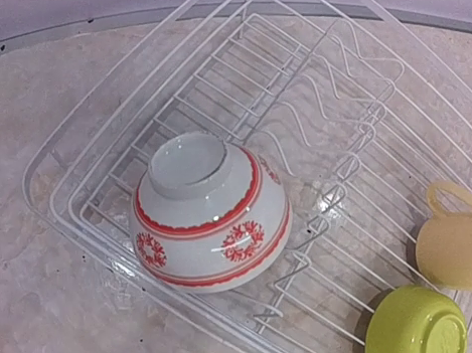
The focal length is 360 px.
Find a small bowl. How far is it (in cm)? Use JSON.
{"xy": [211, 209], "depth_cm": 19.2}
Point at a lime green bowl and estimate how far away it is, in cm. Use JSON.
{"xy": [417, 323], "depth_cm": 26.4}
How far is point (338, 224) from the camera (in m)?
0.341
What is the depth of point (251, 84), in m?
0.348
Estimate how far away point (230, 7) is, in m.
0.364
